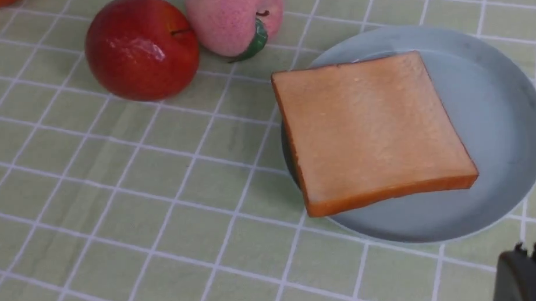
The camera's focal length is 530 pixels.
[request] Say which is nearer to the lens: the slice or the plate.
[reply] the slice
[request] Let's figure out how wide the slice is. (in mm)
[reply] 108 mm
